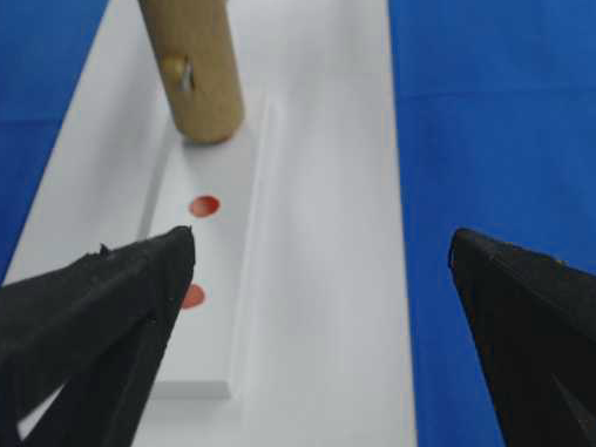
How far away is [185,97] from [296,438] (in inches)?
7.88

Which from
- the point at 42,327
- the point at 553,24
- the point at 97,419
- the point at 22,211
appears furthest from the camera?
the point at 553,24

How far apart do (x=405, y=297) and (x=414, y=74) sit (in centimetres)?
19.6

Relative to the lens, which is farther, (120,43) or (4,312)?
(120,43)

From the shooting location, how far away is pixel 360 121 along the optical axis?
19.38 inches

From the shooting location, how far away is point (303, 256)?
423 mm

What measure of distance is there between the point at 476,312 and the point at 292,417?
0.227 meters

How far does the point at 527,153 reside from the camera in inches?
18.44

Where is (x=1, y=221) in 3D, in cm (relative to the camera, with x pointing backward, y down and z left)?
(-47.8, -0.1, 18.6)

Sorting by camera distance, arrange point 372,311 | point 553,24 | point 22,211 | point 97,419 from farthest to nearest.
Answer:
point 553,24 > point 22,211 > point 372,311 > point 97,419

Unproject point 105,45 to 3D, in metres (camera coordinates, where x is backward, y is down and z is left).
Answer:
(-0.573, -0.135, 0.146)

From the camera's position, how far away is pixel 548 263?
13.2 centimetres

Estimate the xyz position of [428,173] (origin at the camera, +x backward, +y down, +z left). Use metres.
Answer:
(-0.465, -0.031, -0.081)

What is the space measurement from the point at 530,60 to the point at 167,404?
1.123 feet

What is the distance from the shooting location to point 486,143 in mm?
477

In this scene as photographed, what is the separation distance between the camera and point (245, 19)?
0.574 meters

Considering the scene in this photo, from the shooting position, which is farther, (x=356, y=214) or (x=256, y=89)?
(x=256, y=89)

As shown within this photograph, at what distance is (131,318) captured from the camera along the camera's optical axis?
0.133 meters

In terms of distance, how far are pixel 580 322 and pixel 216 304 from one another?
0.298m

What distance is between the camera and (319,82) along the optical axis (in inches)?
20.54

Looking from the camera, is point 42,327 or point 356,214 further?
point 356,214

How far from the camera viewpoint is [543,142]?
18.63 inches
